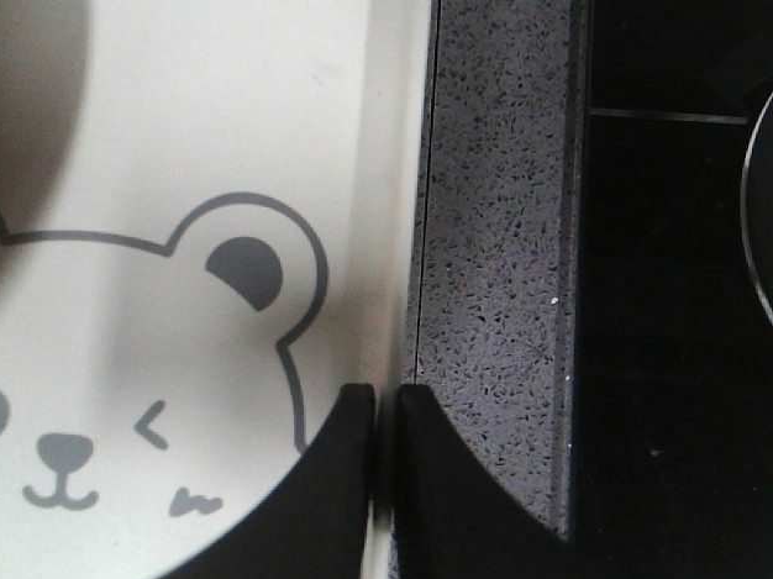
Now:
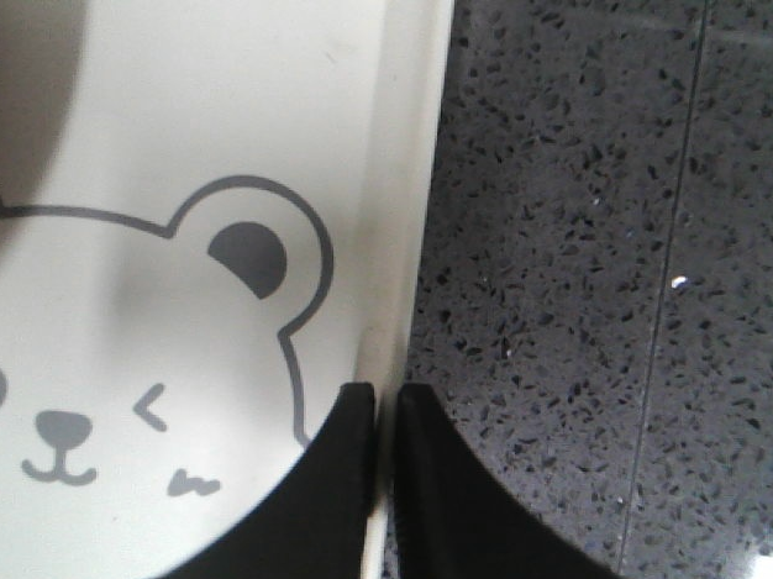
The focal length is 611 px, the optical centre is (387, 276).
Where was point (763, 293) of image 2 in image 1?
[477, 244]
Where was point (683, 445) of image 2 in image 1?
[441, 332]
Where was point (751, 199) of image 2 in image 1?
[465, 194]
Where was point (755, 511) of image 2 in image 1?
[485, 368]
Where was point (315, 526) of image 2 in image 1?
on the gripper
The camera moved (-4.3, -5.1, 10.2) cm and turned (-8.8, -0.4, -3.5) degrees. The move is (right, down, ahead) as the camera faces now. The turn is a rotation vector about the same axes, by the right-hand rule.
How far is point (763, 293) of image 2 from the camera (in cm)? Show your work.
Same point in image 1: (477, 244)
Lens distortion: small
With the camera's turn undone = (477, 244) rotated by (8.8, 0.4, 3.5) degrees = (488, 154)
Disparity in x = 488 - 763 = -275 px
Pixels from centre = 488 - 387 = 101 px
Depth = (focal length × move right - pixels from centre × move ahead) / disparity = (611 × (-4.3) - 101 × 10.2) / (-275) = (-2627.3 - 1030.2) / (-275) = -3657.5 / (-275) = 13.3 cm
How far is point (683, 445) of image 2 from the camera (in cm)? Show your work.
Same point in image 1: (441, 332)
Lens distortion: small
With the camera's turn undone = (441, 332) rotated by (8.8, 0.4, 3.5) degrees = (445, 241)
Disparity in x = 445 - 683 = -238 px
Pixels from centre = 445 - 387 = 58 px
Depth = (focal length × move right - pixels from centre × move ahead) / disparity = (611 × (-4.3) - 58 × 10.2) / (-238) = (-2627.3 - 591.6) / (-238) = -3218.9 / (-238) = 13.5 cm
